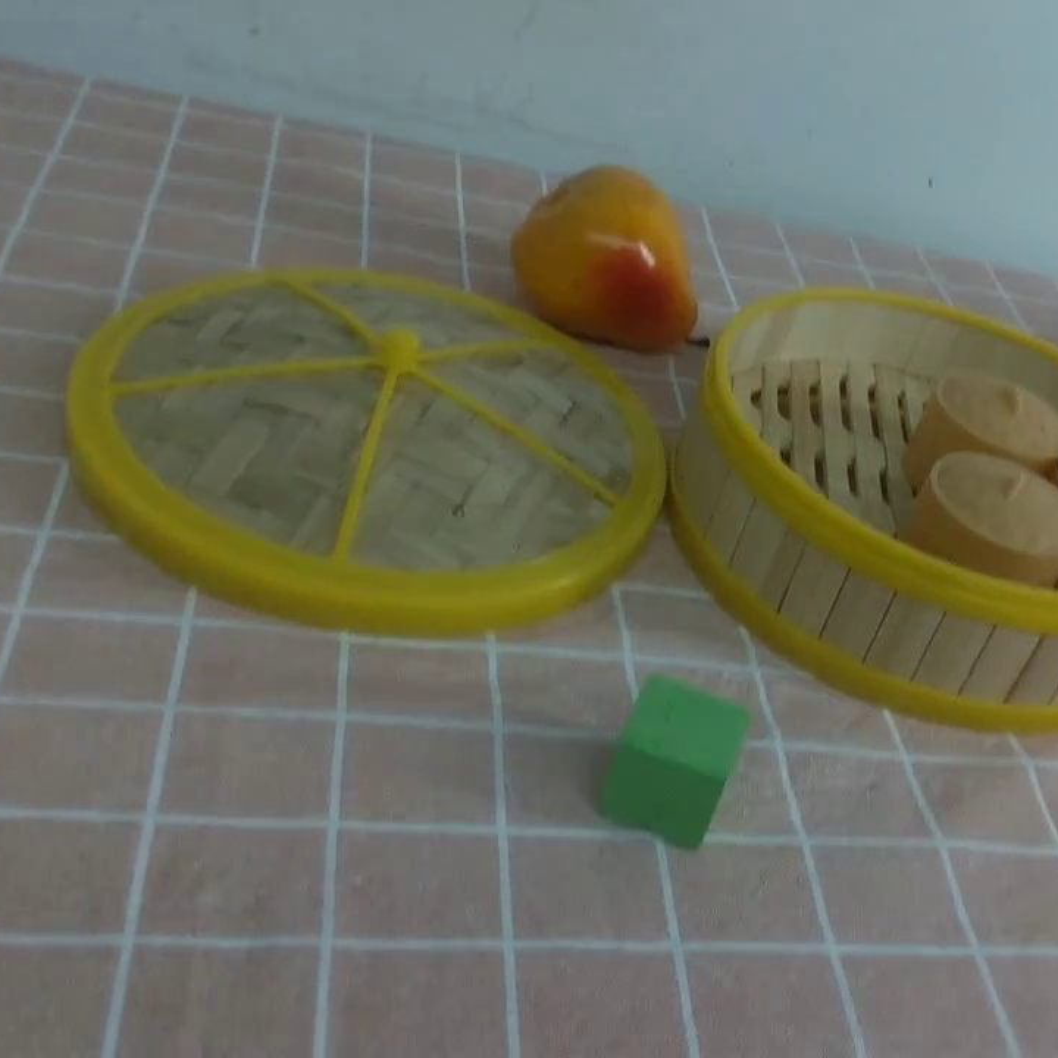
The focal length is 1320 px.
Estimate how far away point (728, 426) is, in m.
0.48
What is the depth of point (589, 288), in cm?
58.2
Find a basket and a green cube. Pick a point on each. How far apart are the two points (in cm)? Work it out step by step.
Basket: pixel (964, 648), depth ≈ 46.1 cm
Green cube: pixel (684, 732), depth ≈ 39.8 cm
Offset across the image ≈ 9.9 cm
Depth offset = 46.1 - 39.8 = 6.3 cm
Total distance = sqrt(offset across the image^2 + depth offset^2) = sqrt(9.9^2 + 6.3^2) = 11.7 cm
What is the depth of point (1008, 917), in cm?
42.2
